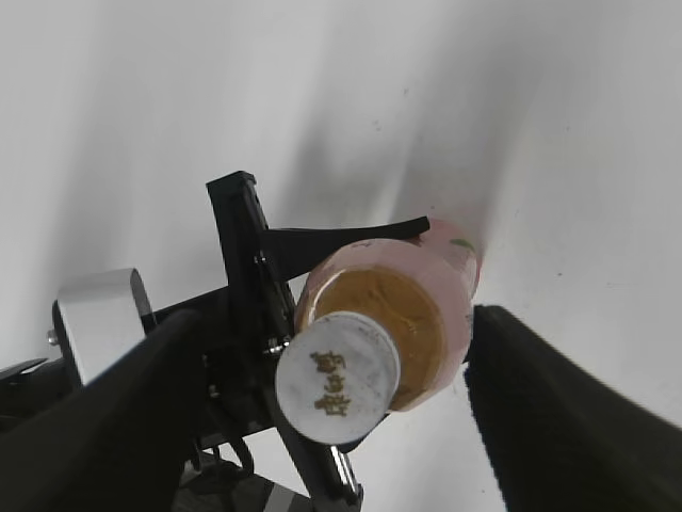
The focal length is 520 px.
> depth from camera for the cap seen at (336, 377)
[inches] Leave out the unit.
5
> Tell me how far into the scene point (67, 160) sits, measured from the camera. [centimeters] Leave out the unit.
42
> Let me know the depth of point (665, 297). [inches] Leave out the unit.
12
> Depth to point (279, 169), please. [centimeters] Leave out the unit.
37
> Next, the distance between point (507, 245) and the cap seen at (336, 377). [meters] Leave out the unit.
0.23
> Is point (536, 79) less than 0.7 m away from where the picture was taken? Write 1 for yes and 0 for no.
1
